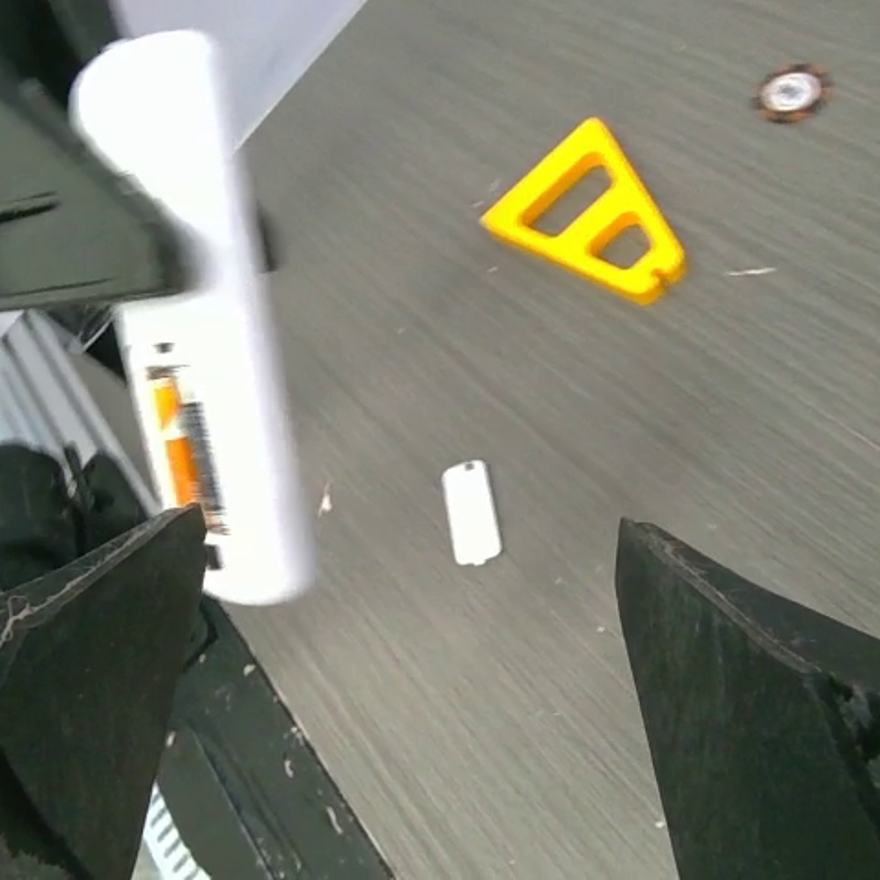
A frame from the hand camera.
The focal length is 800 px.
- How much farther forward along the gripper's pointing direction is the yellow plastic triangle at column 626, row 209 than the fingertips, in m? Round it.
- 0.33 m
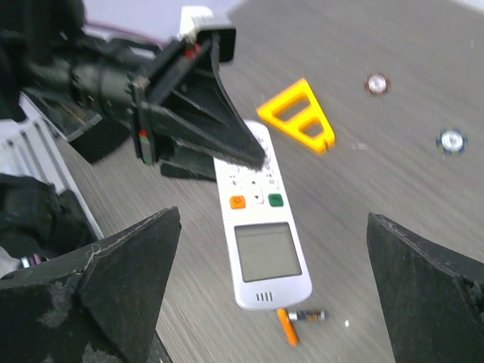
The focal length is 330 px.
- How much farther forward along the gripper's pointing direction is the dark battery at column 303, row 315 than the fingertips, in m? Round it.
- 0.04 m
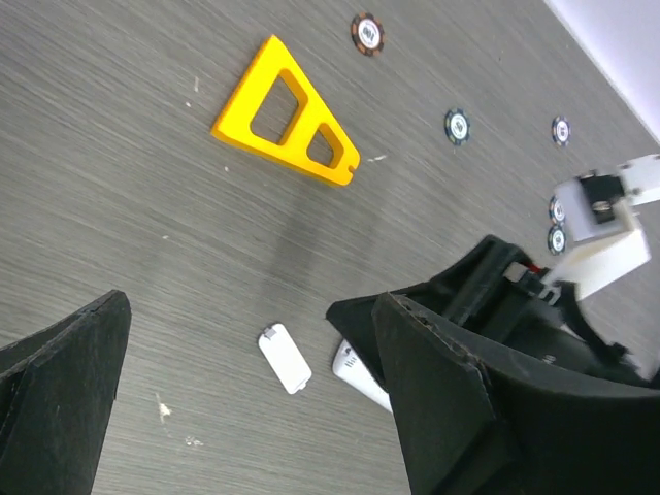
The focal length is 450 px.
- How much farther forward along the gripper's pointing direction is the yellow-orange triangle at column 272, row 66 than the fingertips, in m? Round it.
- 0.26 m
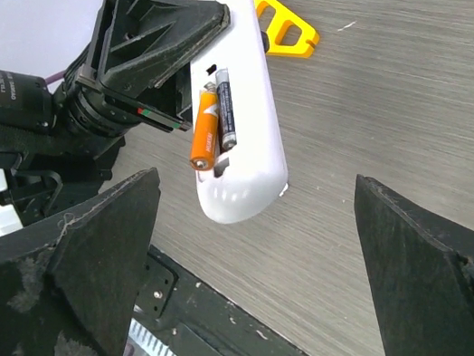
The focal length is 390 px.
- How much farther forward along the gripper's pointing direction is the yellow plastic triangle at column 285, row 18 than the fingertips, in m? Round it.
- 0.37 m
